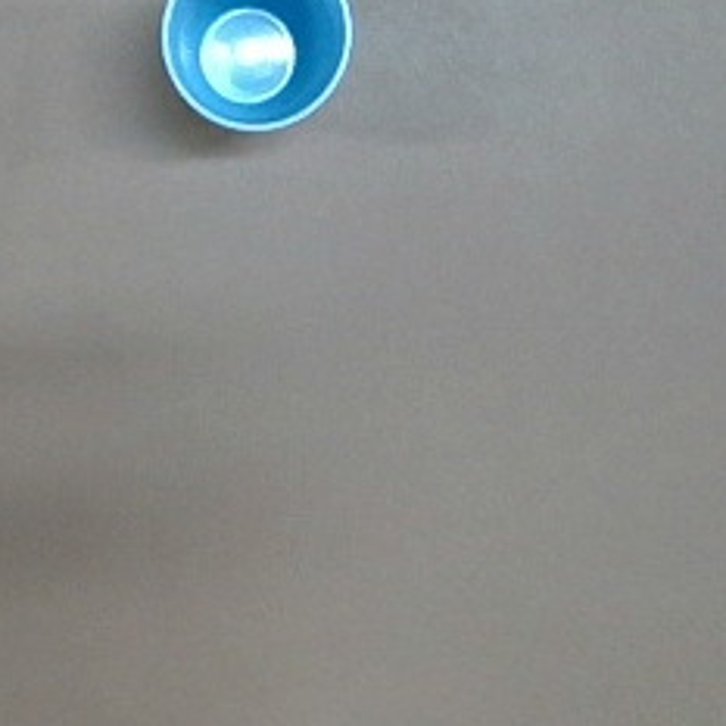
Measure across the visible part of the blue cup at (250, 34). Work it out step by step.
True size ≈ 8.5 cm
Edge pixels: (163, 34), (350, 34)
Size in pixels = 350 − 163 = 187 px
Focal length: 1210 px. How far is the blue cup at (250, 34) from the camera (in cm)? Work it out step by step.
Distance = focal length × true size ÷ size in pixels = 1210 × 8.5 ÷ 187 = 55.0 cm
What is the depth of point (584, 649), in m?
0.652
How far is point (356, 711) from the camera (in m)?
0.661
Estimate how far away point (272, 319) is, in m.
0.629
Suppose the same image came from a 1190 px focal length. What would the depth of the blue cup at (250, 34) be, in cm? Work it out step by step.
Distance = focal length × true size ÷ size in pixels = 1190 × 8.5 ÷ 187 = 54.1 cm
